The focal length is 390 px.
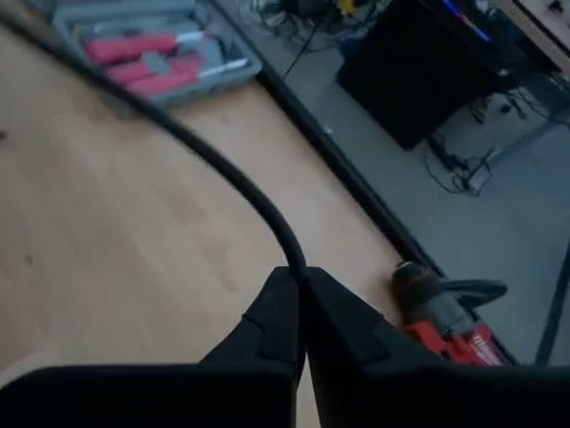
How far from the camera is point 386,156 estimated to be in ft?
6.958

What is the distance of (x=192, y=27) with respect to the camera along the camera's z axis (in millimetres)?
459

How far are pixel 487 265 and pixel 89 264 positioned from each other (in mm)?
2164

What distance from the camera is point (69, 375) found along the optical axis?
0.033m

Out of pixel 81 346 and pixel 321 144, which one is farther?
pixel 321 144

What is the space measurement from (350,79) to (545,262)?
5.299 ft

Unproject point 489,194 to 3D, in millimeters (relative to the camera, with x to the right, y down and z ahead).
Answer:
(1291, -123, 2490)

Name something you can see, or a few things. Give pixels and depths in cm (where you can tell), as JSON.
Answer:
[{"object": "cord", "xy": [203, 155]}, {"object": "tool case", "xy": [150, 50], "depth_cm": 40.1}]

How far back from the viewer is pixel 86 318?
0.259 meters

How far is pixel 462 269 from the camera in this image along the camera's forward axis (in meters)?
1.936

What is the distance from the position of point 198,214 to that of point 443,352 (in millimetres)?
258

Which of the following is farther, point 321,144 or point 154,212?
point 321,144

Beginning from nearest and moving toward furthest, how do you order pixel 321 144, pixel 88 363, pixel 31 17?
pixel 88 363 → pixel 31 17 → pixel 321 144

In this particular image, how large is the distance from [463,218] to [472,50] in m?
0.872

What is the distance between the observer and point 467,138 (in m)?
2.726

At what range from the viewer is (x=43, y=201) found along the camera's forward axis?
11.18 inches

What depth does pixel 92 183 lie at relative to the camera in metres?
0.311

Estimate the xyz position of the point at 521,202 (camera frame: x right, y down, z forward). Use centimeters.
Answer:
(158.5, -7.5, 264.8)
